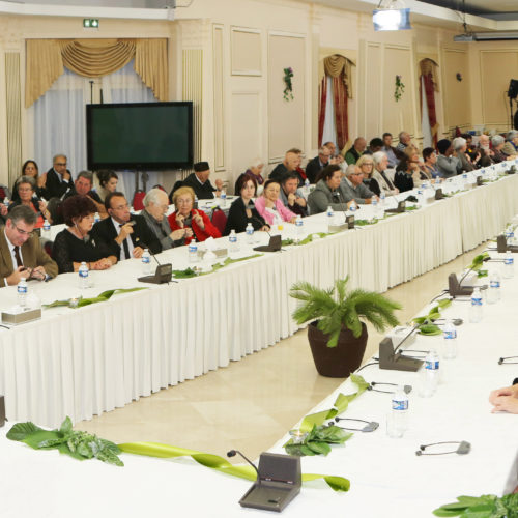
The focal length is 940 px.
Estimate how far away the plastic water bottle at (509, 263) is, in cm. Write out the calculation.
Edge pixels: (508, 251), (509, 278)
Actual size ≈ 16.9 cm
Apparent size = √((509 - 508)² + (278 - 251)²) = 27 px
Depth = focal length × actual size / apparent size = 940 × 16.9 / 27 = 588.4 cm
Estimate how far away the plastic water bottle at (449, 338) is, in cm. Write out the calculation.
Edge pixels: (449, 322), (449, 359)
Actual size ≈ 16.3 cm
Apparent size = 359 - 322 = 37 px
Depth = focal length × actual size / apparent size = 940 × 16.3 / 37 = 414.1 cm
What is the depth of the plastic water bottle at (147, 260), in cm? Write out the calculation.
Edge pixels: (145, 248), (147, 275)
Actual size ≈ 16.4 cm
Apparent size = √((147 - 145)² + (275 - 248)²) = 27 px
Depth = focal length × actual size / apparent size = 940 × 16.4 / 27 = 571.0 cm
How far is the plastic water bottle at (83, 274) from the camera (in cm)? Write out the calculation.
Edge pixels: (82, 262), (84, 289)
Actual size ≈ 15.4 cm
Apparent size = √((84 - 82)² + (289 - 262)²) = 27 px
Depth = focal length × actual size / apparent size = 940 × 15.4 / 27 = 536.1 cm
